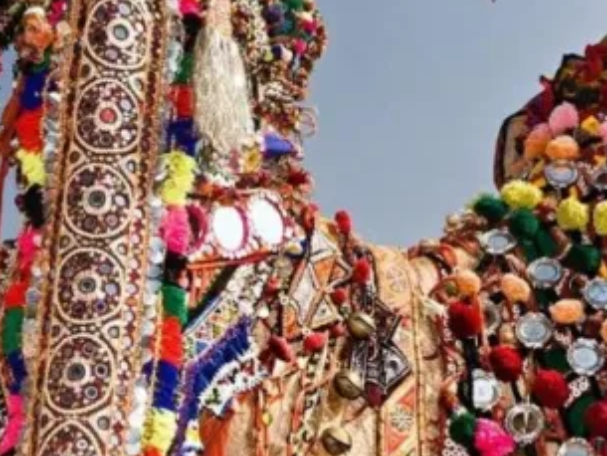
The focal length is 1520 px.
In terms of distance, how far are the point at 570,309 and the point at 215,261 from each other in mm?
884

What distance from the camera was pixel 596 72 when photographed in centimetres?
411

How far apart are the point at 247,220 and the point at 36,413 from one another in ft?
1.91

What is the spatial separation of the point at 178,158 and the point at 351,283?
1.68ft

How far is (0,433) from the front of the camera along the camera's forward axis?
2969mm

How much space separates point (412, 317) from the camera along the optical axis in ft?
11.1

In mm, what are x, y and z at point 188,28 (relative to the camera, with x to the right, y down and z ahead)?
(-237, -411, 3152)

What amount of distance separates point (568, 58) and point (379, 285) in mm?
1216

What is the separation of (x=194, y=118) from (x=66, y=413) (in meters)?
0.64

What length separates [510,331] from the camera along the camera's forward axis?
3479 millimetres

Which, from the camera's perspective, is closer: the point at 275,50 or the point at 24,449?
the point at 24,449

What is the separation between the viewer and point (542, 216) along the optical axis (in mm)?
3735

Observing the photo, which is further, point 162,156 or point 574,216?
point 574,216

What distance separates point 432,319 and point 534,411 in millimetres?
302

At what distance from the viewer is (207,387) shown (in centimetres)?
304

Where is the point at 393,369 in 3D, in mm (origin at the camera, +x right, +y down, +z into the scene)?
(193, 301, 3280)

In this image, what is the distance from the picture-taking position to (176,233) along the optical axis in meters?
2.99

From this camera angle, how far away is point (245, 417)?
311 centimetres

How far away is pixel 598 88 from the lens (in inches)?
160

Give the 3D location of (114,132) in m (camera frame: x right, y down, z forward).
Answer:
(-0.36, -0.19, 2.97)
